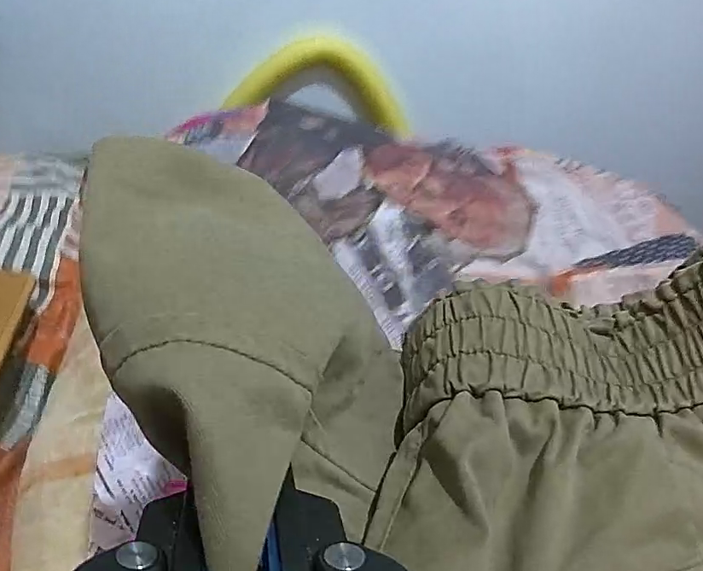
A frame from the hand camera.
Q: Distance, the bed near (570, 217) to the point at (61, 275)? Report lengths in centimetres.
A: As the crow flies, the bed near (570, 217) to the point at (61, 275) is 59.3 cm.
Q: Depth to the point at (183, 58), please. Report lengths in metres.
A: In this image, the depth of the point at (183, 58) is roughly 1.137 m.
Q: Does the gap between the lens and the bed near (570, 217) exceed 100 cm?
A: no
